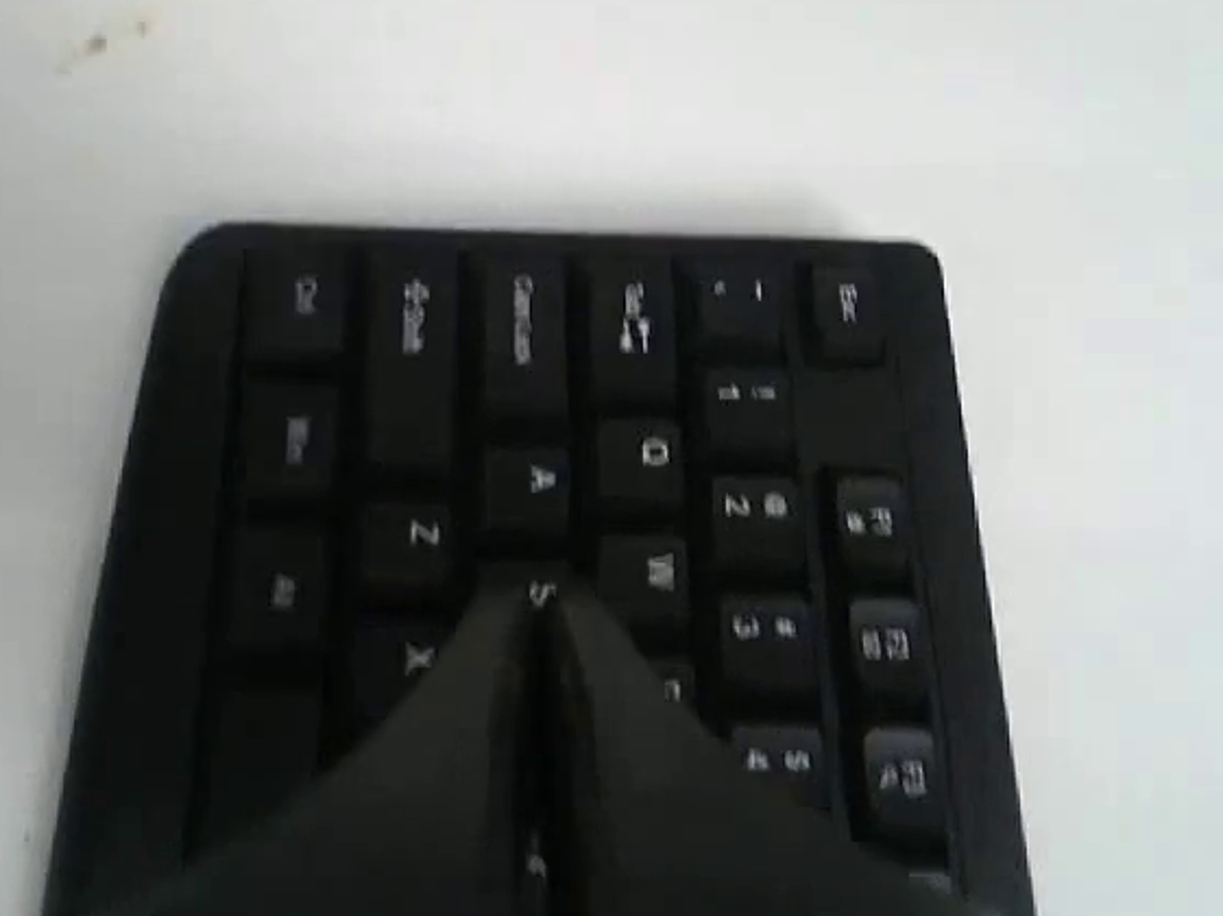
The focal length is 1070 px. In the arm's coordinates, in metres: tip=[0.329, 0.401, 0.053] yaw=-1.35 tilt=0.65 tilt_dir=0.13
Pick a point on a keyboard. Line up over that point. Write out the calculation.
Keyboard: at (391, 424)
Where the gripper would land: (498, 722)
Gap right in the image ≈ -0.020 m
Gap up in the image ≈ 0.047 m
Image right, in the arm's axes = (cos(yaw), sin(yaw)) = (cos(-1.35), sin(-1.35)) = (0.219, -0.976)
Image up, in the arm's axes = (-sin(yaw), cos(yaw)) = (0.976, 0.219)
Move = gap right · image right + gap up · image up = -0.020 · (0.219, -0.976) + 0.047 · (0.976, 0.219) = (0.041, 0.030) m
Goal = tip + move = (0.329, 0.401) + (0.041, 0.030) = (0.370, 0.431) m
Length of the move = √(0.041² + 0.030²) = 0.051 m
Lined up to begin with (within 0.02 m)? 0.051 ≥ 0.02, so no
